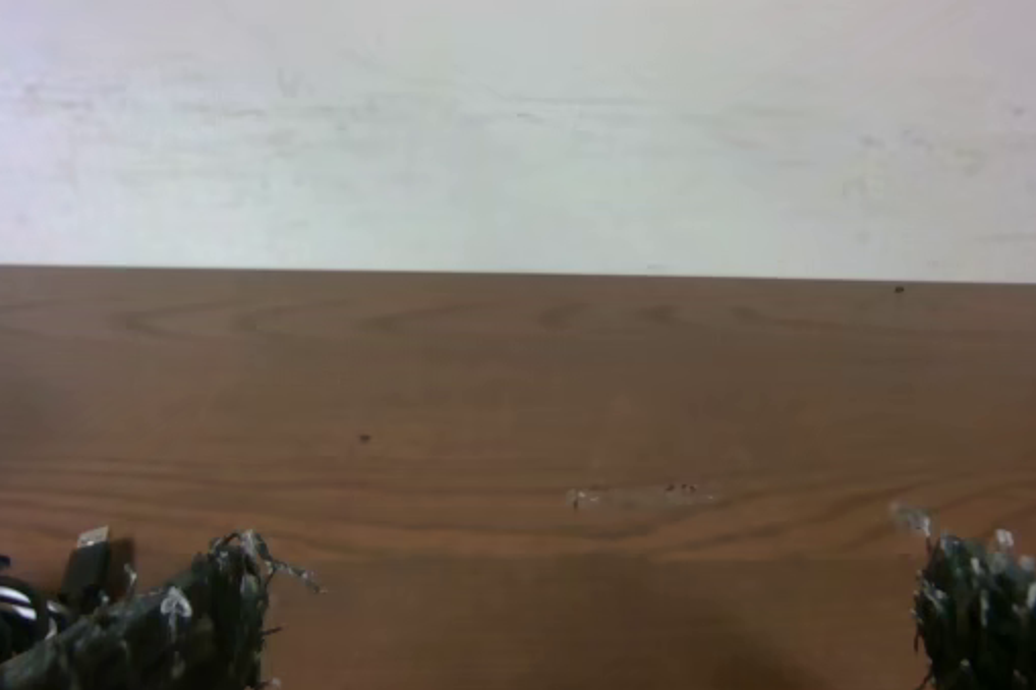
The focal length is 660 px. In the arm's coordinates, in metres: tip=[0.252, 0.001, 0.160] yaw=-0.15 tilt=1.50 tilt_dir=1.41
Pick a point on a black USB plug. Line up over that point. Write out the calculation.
Black USB plug: at (82, 593)
Where the gripper would land: below the picture
Error right in the picture ≈ -0.205 m
Error up in the picture ≈ 0.129 m
Picture right, in the arm's axes = (cos(yaw), sin(yaw)) = (cos(-0.15), sin(-0.15)) = (0.989, -0.149)
Picture up, in the arm's axes = (-sin(yaw), cos(yaw)) = (0.149, 0.989)
Move = error right · picture right + error up · picture up = -0.205 · (0.989, -0.149) + 0.129 · (0.149, 0.989) = (-0.184, 0.158) m
Goal = tip + move = (0.252, 0.001) + (-0.184, 0.158) = (0.068, 0.159) m
Length of the move = √((-0.184)² + 0.158²) = 0.243 m
Lined up before moving (within 0.02 m)? 0.243 ≥ 0.02, so no
